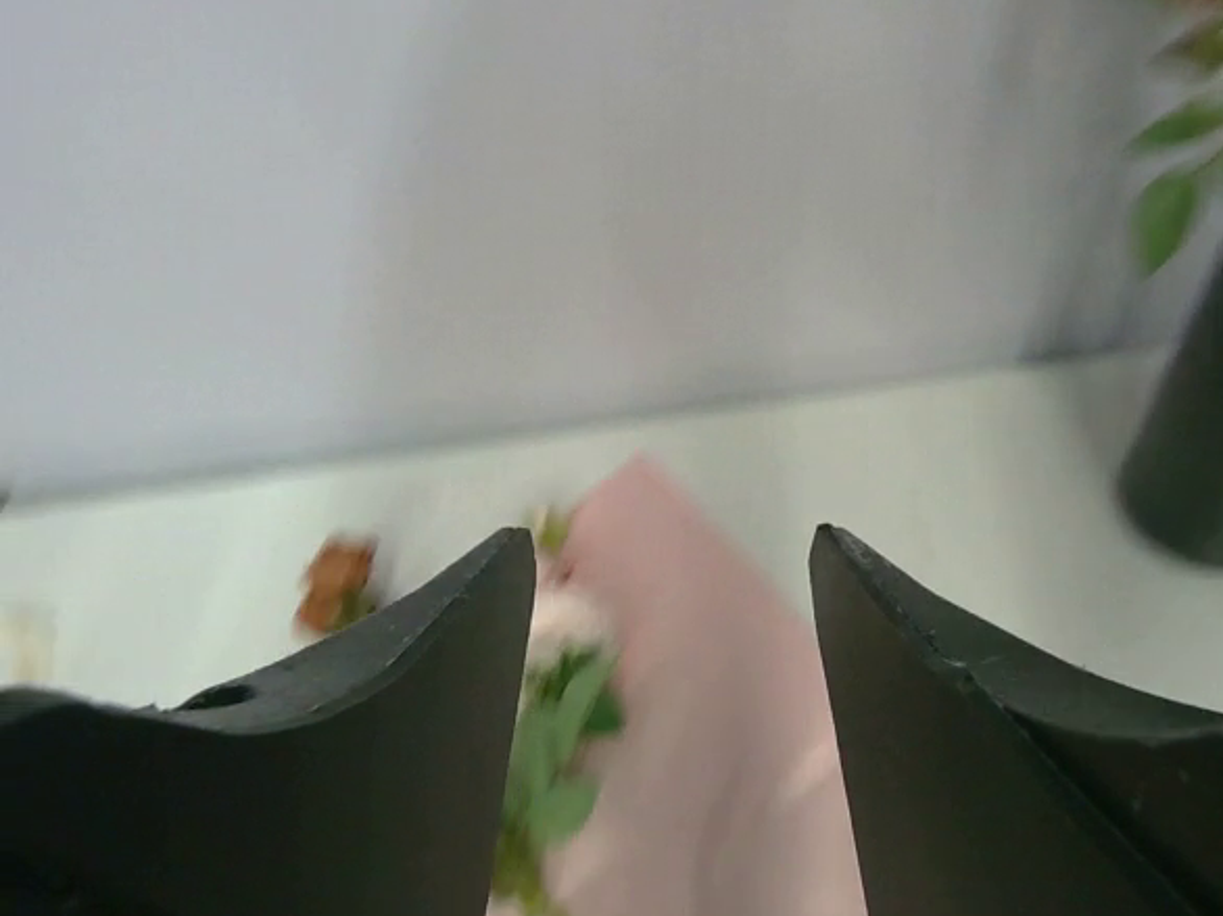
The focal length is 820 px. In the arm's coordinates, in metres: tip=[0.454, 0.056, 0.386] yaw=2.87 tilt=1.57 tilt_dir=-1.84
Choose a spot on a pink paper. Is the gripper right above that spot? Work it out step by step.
Pink paper: at (716, 841)
Where the gripper would land: (857, 905)
Gap right in the image ≈ -0.072 m
Gap up in the image ≈ 0.034 m
Image right, in the arm's axes = (cos(yaw), sin(yaw)) = (cos(2.87), sin(2.87)) = (-0.963, 0.268)
Image up, in the arm's axes = (-sin(yaw), cos(yaw)) = (-0.268, -0.963)
Move = gap right * image right + gap up * image up = -0.072 * (-0.963, 0.268) + 0.034 * (-0.268, -0.963) = (0.060, -0.052) m
Goal = tip + move = (0.454, 0.056) + (0.060, -0.052) = (0.514, 0.004) m
Length of the move = sqrt(0.060^2 + (-0.052)^2) = 0.079 m
Lined up (within 0.02 m)? 0.079 >= 0.02, so no
